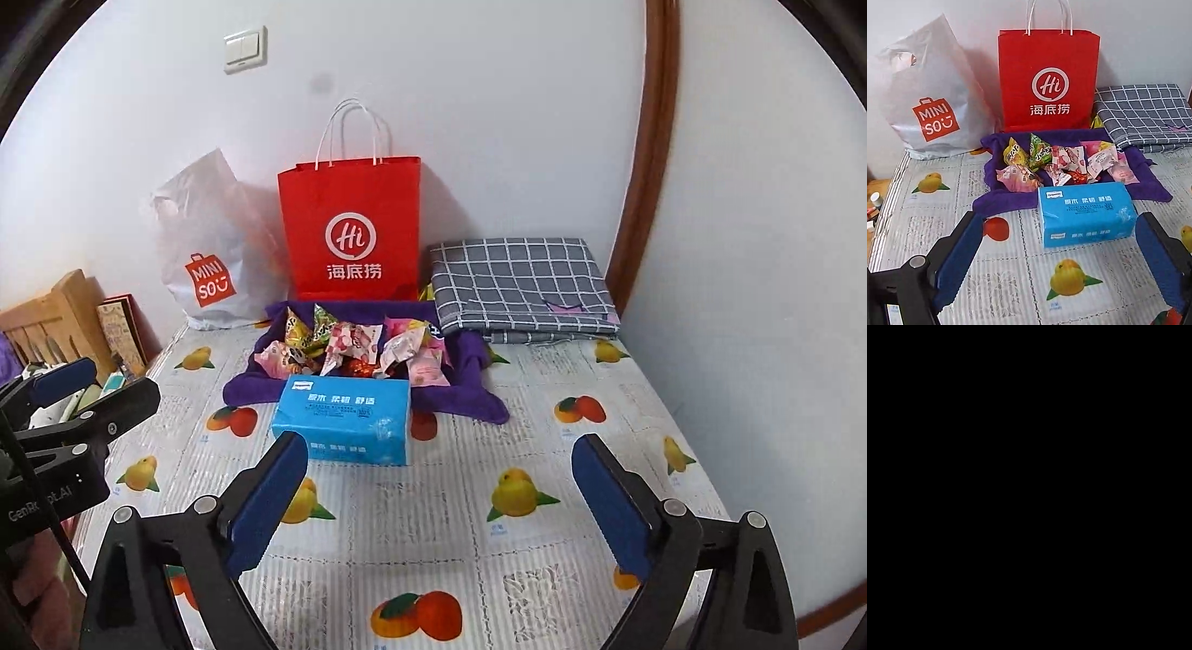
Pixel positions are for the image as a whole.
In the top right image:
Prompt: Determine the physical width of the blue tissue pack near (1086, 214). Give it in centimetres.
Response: 10

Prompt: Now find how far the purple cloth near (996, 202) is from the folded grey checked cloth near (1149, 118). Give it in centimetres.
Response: 47

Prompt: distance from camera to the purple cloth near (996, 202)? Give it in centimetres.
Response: 39

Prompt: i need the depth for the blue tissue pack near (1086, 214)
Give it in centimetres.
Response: 34

